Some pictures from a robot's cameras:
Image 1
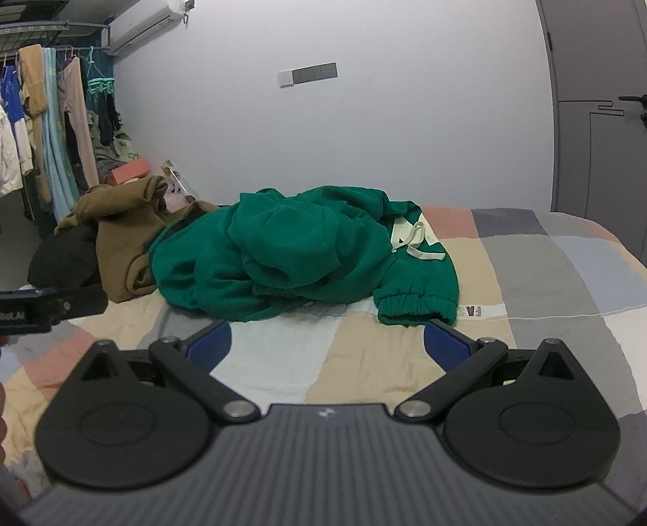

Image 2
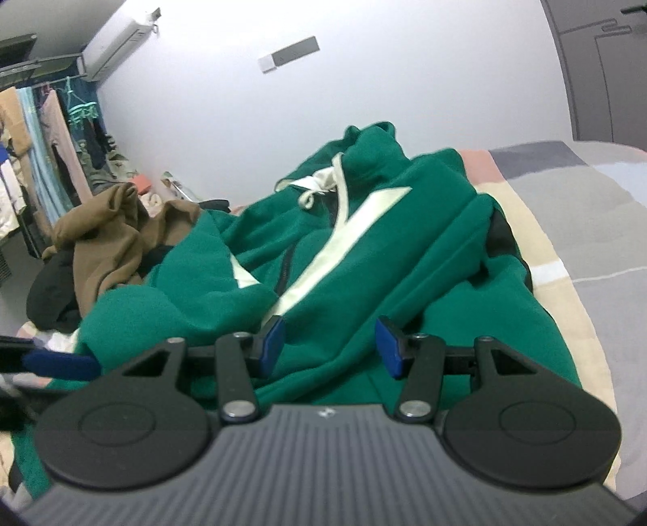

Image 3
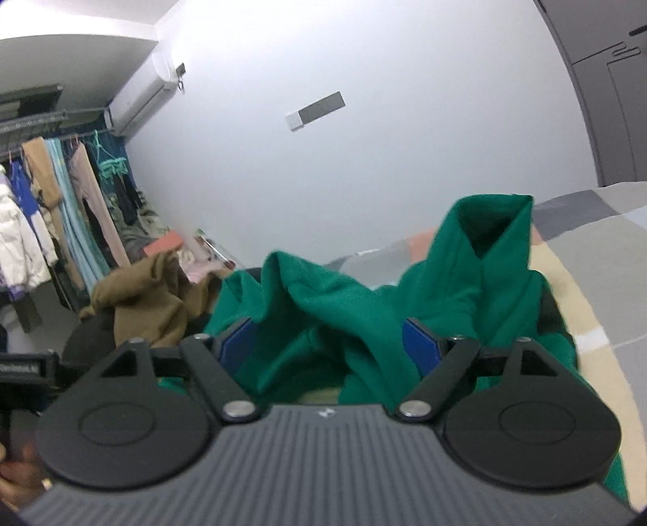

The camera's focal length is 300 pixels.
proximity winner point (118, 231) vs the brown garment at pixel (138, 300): the brown garment at pixel (138, 300)
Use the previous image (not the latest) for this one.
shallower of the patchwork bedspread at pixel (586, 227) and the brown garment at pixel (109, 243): the patchwork bedspread
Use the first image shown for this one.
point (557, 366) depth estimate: 68 mm
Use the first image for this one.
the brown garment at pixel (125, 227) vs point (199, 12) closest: the brown garment at pixel (125, 227)
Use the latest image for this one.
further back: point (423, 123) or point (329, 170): point (329, 170)
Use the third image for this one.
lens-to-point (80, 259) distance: 1220 mm
